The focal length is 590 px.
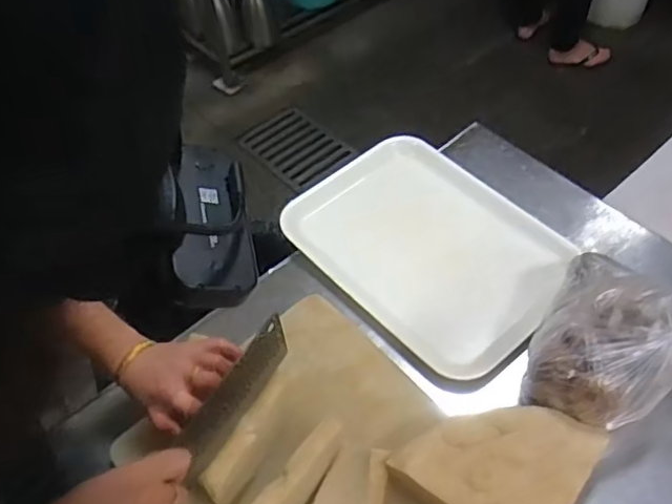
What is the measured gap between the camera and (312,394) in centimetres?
68.2

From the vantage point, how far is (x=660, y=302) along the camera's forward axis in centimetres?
56.6

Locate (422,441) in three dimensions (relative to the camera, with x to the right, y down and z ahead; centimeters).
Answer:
(8.8, 19.2, 57.4)

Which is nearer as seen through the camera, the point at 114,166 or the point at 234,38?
the point at 114,166

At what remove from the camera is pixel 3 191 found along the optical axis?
0.25 meters

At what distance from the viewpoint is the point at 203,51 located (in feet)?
7.59

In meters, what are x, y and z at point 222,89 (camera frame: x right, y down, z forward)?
(-0.424, -0.612, 2.388)

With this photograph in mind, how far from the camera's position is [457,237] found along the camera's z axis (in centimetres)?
81.6

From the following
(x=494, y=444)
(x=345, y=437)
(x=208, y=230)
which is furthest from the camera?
(x=345, y=437)

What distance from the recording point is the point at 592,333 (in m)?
0.59

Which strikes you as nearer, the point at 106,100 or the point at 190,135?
the point at 106,100

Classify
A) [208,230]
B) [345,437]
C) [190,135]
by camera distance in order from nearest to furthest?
[208,230], [345,437], [190,135]

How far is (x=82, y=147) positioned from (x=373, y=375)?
0.49 meters

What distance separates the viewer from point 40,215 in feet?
0.86

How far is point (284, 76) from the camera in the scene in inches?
91.02

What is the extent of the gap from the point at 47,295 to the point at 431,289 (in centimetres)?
58.4

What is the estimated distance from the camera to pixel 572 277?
2.175ft

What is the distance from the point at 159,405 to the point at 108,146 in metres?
0.40

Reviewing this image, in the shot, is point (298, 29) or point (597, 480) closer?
point (597, 480)

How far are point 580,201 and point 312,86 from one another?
158.2 cm

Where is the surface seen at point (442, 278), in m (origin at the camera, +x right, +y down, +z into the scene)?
(0.148, 0.037, 0.800)

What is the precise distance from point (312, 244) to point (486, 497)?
42.7 cm

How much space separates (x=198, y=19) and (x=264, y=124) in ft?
1.42
